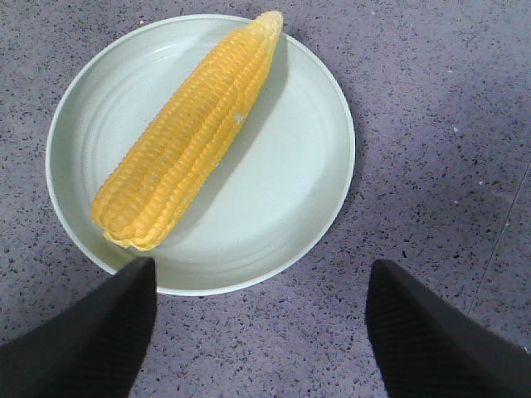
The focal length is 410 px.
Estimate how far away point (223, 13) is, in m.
0.332
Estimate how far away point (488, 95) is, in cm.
30.8
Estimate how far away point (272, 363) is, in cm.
24.4
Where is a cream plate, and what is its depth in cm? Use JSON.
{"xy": [270, 201], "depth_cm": 27.2}
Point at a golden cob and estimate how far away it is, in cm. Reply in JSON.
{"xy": [141, 202], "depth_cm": 22.5}
